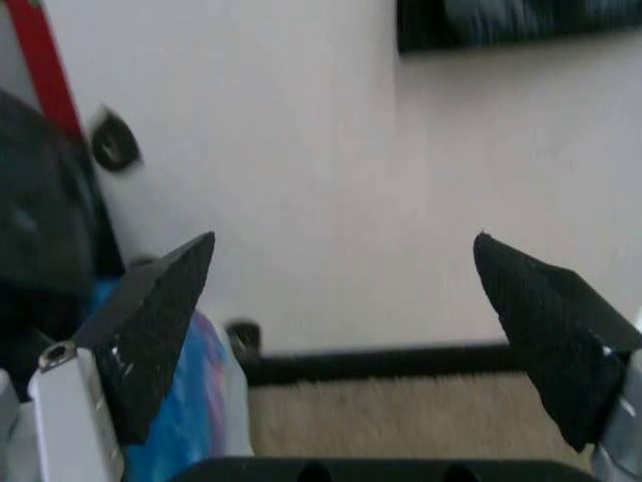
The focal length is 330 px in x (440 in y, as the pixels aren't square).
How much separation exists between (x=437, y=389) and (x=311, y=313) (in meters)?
0.241

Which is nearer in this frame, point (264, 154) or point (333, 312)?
point (264, 154)

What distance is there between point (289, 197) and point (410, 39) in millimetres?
215

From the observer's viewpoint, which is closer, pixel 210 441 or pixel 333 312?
pixel 210 441

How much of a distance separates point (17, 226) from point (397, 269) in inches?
18.01

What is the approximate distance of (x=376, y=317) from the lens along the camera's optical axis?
0.546 meters

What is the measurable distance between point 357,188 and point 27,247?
36.9 centimetres

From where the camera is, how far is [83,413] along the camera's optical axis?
0.201 ft

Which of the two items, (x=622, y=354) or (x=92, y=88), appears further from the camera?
(x=92, y=88)

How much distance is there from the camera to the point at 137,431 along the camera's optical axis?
3.12 inches

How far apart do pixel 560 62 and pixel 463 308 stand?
28.9cm

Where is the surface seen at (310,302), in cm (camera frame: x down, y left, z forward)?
(7.2, 1.6, 53.6)

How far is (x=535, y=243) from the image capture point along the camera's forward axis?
489 mm

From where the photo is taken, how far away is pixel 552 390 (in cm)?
8.6

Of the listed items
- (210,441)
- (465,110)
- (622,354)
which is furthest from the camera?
(465,110)

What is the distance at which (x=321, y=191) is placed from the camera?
462 mm

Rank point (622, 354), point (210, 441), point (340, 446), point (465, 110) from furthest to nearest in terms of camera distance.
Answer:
point (340, 446) > point (465, 110) > point (210, 441) > point (622, 354)

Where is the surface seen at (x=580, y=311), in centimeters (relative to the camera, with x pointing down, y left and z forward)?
(1.2, -6.4, 8.0)

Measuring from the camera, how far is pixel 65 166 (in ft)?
1.240

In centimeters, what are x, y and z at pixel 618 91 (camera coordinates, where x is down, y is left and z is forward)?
(-14.3, -37.3, 40.7)

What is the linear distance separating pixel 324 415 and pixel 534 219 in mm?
397

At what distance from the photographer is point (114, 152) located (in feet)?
1.447

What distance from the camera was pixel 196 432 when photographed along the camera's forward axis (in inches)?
13.52
